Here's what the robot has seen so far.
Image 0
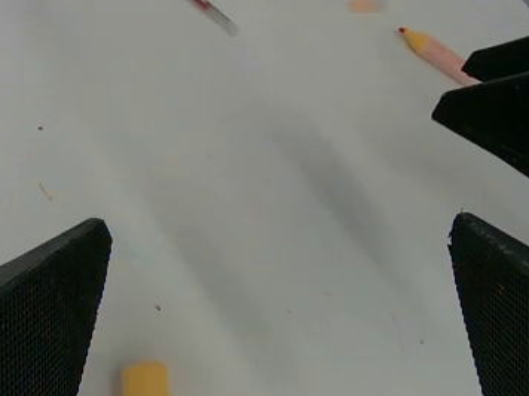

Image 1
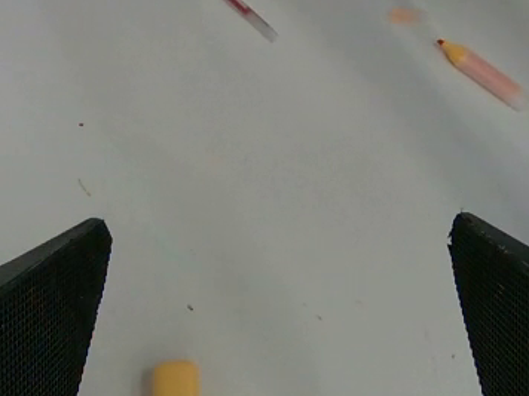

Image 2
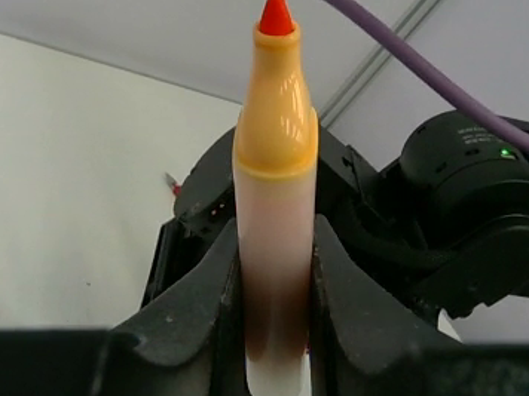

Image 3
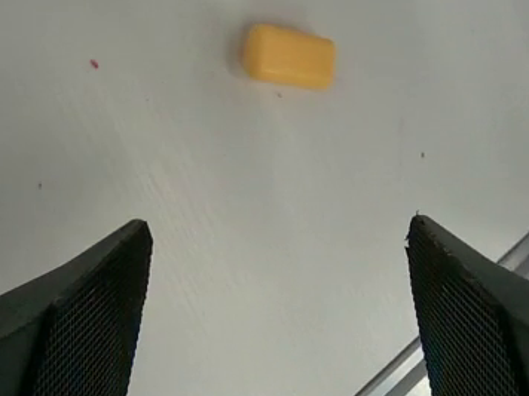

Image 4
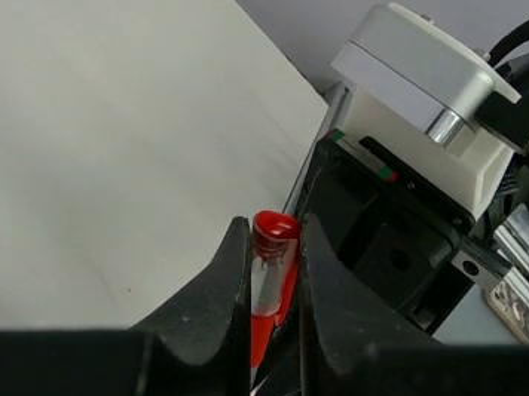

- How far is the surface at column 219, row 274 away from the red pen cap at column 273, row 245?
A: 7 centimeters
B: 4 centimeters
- B
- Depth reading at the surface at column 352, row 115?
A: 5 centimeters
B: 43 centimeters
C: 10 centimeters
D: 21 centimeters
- D
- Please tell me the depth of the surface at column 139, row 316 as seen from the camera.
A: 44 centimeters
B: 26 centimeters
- A
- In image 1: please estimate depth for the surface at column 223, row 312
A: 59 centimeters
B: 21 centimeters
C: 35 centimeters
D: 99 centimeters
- C
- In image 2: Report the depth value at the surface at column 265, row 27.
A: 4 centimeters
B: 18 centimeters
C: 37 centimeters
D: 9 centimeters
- D
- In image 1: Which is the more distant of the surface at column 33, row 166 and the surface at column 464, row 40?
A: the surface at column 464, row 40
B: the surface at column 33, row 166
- A
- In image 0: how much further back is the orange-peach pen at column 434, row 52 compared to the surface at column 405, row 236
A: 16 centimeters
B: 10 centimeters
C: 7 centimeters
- B
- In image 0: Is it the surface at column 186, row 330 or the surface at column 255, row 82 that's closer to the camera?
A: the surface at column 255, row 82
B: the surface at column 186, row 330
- B
